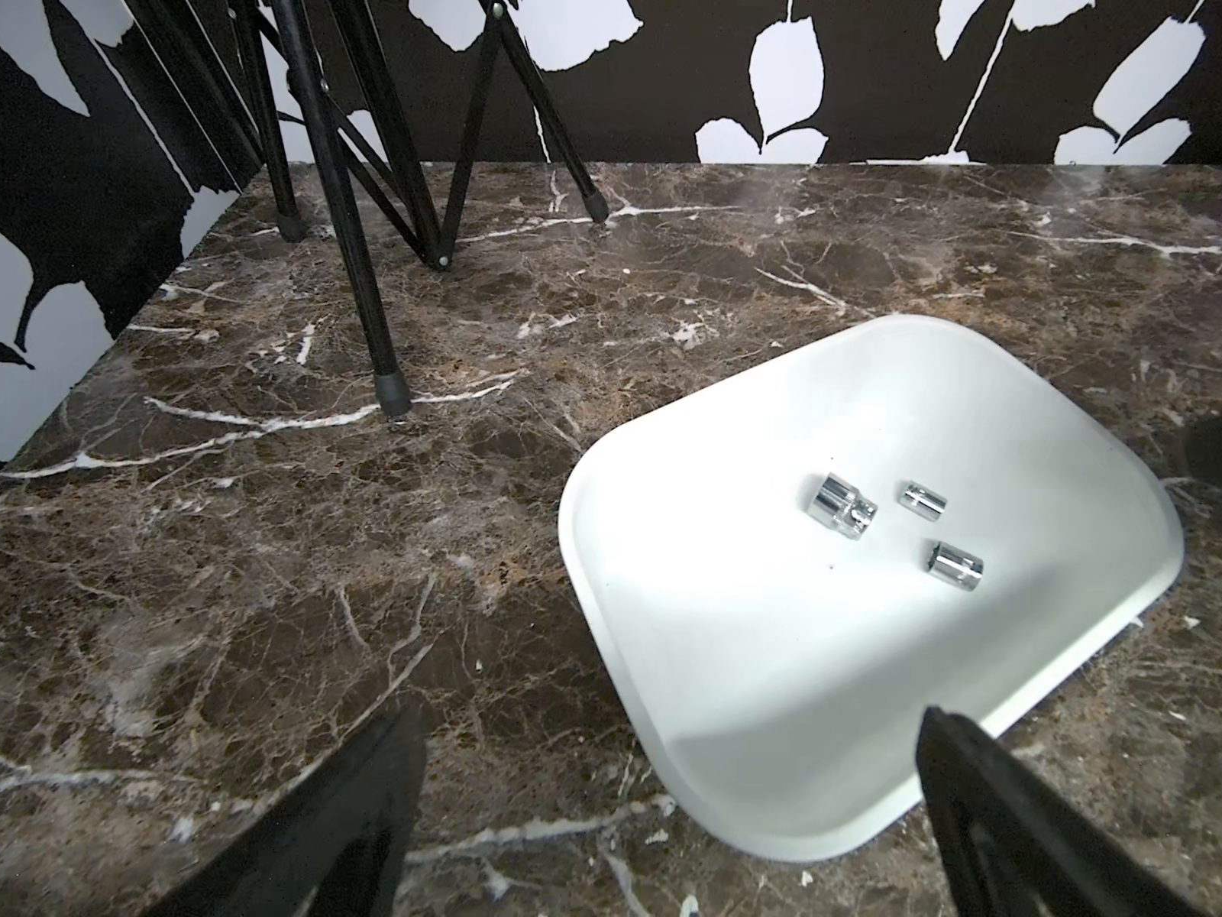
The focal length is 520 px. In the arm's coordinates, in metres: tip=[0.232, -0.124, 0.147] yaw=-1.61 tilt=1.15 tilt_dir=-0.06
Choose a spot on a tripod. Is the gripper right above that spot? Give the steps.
Tripod: pixel (427, 231)
Spot straight below the gripper: (664, 792)
Gap right in the picture ~ -0.175 m
Gap up in the picture ~ 0.325 m
Picture right, in the arm's axes = (cos(yaw), sin(yaw)) = (cos(-1.61), sin(-1.61)) = (-0.039, -0.999)
Picture up, in the arm's axes = (-sin(yaw), cos(yaw)) = (0.999, -0.039)
Move = gap right * picture right + gap up * picture up = -0.175 * (-0.039, -0.999) + 0.325 * (0.999, -0.039) = (0.332, 0.162) m
Goal = tip + move = (0.232, -0.124) + (0.332, 0.162) = (0.564, 0.038) m
Length of the move = sqrt(0.332**2 + 0.162**2) = 0.369 m
Lined up (within 0.02 m)? 0.369 >= 0.02, so no
